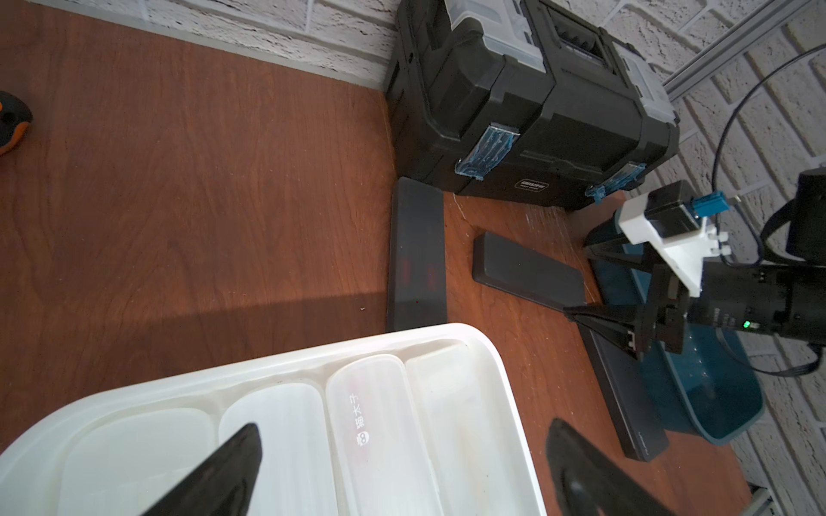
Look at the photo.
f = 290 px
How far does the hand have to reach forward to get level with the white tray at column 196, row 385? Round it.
8 cm
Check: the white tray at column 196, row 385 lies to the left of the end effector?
yes
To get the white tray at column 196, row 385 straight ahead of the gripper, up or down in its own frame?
down
